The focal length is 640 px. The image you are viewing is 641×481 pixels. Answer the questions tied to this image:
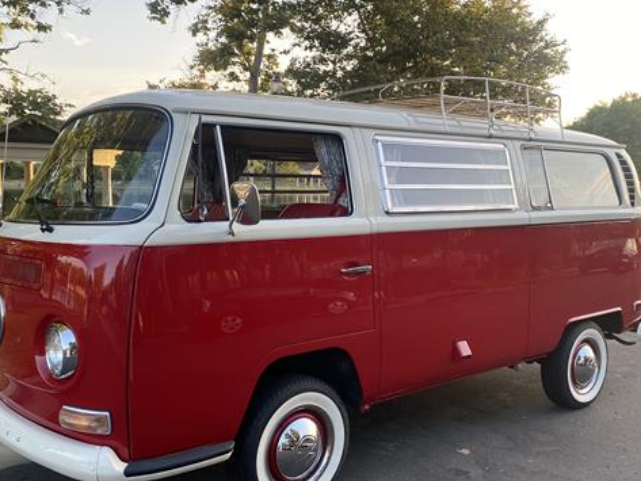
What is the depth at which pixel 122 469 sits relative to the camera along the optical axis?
2.73 metres

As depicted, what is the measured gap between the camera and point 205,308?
2936 mm

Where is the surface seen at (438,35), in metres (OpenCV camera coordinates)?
(2.48, -4.30, 13.43)

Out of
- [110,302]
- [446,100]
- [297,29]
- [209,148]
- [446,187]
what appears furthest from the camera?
[297,29]

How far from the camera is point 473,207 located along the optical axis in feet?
14.2

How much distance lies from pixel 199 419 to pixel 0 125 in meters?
22.5

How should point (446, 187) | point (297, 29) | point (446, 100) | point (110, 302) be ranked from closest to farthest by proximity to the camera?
point (110, 302) < point (446, 187) < point (446, 100) < point (297, 29)

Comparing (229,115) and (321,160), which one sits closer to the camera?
(229,115)

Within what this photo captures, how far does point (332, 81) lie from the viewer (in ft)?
48.1

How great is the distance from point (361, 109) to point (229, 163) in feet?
3.03

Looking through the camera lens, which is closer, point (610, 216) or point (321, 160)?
point (321, 160)

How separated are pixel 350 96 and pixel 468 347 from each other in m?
11.2

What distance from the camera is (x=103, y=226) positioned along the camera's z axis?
2876 millimetres

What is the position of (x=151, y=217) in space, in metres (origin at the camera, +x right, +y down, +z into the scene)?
(-0.76, -0.10, 2.86)

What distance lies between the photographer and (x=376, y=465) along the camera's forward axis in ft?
13.4

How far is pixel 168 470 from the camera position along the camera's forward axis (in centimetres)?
286

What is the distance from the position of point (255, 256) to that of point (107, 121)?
115 centimetres

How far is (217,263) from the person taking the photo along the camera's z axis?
118 inches

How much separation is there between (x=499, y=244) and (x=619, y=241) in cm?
165

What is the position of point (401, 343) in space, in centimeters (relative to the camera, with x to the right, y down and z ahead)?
(49, 63, 383)

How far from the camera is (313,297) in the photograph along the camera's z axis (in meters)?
3.37

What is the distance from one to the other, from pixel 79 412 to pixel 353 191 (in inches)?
72.7
